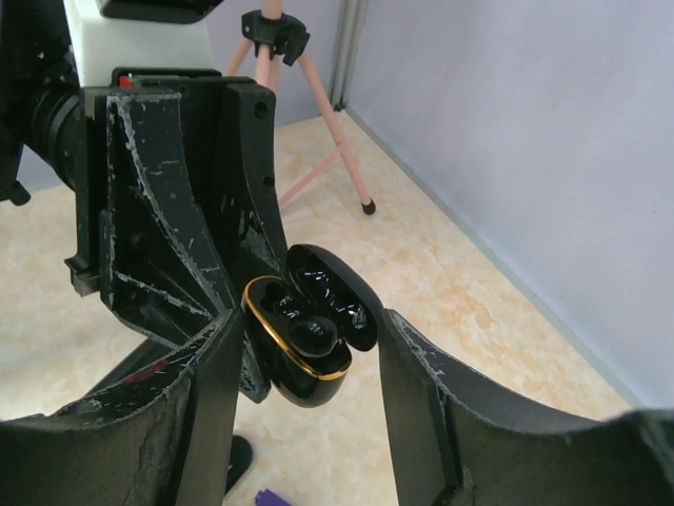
Compare the depth of point (30, 376) and point (553, 255); which is closer to the camera?

Point (30, 376).

Of point (52, 23) and point (134, 169), which lies nearer to the camera?

Should be point (134, 169).

Looking at this photo, what's the depth of point (270, 454)?

Around 460 mm.

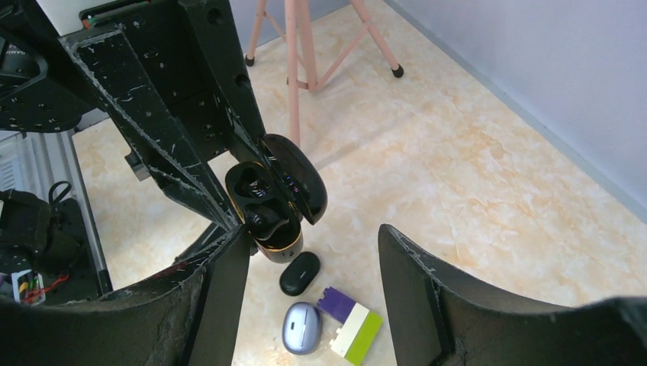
Compare the depth of point (545, 33) and point (214, 85); which is closer to the camera?

Point (214, 85).

Of point (243, 223) and point (595, 262), which lies nearer to the camera?

Should be point (243, 223).

Looking at this photo, what's the depth of point (445, 219)?

Around 491 mm.

